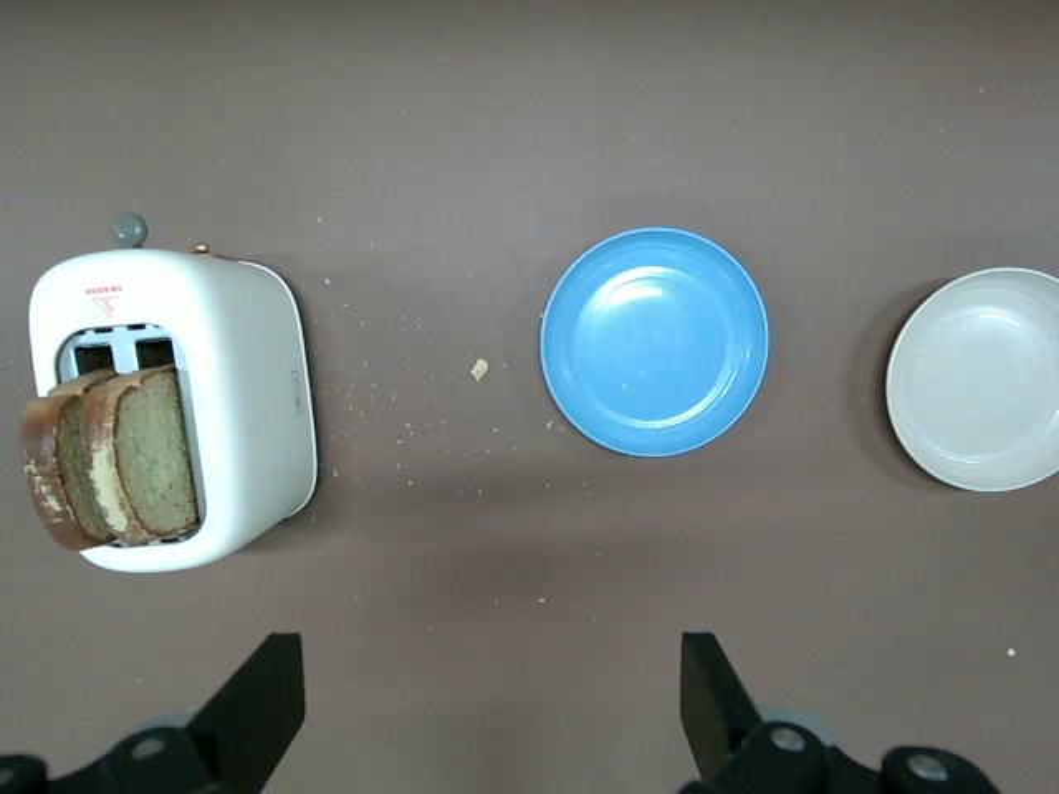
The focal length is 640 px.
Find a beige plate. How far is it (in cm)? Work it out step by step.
Location: (980, 381)
Edge pixels: (971, 273), (971, 490)
Apparent size = 490 - 273 = 217 px
Physical size ~ 19.3 cm
Distance = focal length * physical size / apparent size = 640 * 19.3 / 217 = 56.9 cm
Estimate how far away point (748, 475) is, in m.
0.595
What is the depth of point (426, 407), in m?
0.589
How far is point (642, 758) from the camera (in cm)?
62.7
